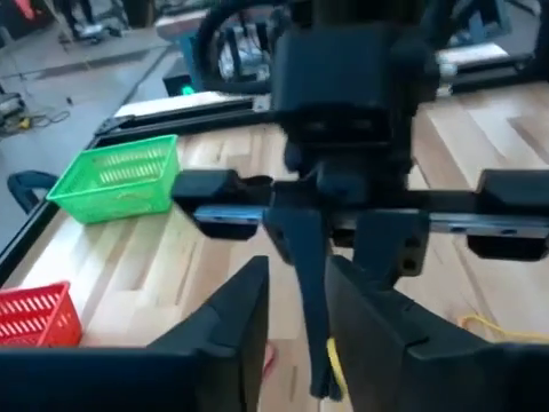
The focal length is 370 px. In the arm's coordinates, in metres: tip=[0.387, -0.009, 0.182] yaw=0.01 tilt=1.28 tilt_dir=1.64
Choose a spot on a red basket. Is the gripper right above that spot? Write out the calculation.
Red basket: pixel (22, 316)
Going straight down, the gripper lands at: (325, 376)
Error right in the image ≈ -0.280 m
Error up in the image ≈ 0.140 m
Image right, in the arm's axes = (cos(yaw), sin(yaw)) = (cos(0.01), sin(0.01)) = (1.000, 0.010)
Image up, in the arm's axes = (-sin(yaw), cos(yaw)) = (-0.010, 1.000)
Move = error right × image right + error up × image up = -0.280 × (1.000, 0.010) + 0.140 × (-0.010, 1.000) = (-0.281, 0.137) m
Goal = tip + move = (0.387, -0.009) + (-0.281, 0.137) = (0.106, 0.128) m
Length of the move = √((-0.281)² + 0.137²) = 0.313 m
Lined up (within 0.02 m)? 0.313 ≥ 0.02, so no
